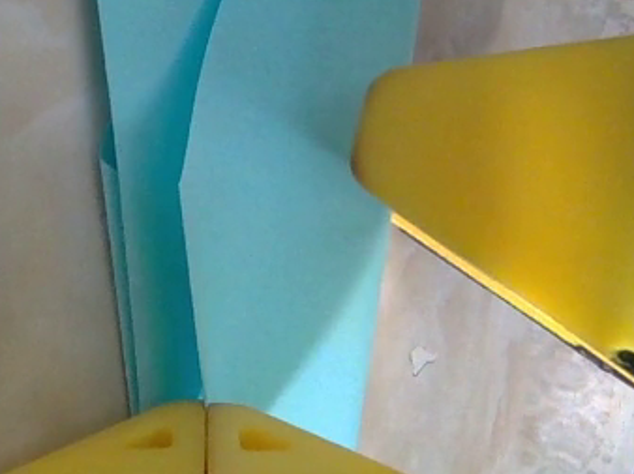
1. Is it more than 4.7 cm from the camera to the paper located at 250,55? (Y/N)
Y.
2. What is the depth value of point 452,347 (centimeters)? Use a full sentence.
Point 452,347 is at a depth of 19.9 cm.
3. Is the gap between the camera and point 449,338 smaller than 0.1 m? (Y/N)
N.
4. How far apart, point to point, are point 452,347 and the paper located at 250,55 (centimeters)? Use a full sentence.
The distance from point 452,347 to the paper located at 250,55 is 12.3 cm.
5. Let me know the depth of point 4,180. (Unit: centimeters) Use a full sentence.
From where the picture was taken, point 4,180 is about 7.2 cm away.
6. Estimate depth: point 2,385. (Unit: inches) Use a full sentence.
The camera is separated from point 2,385 by 3.0 in.
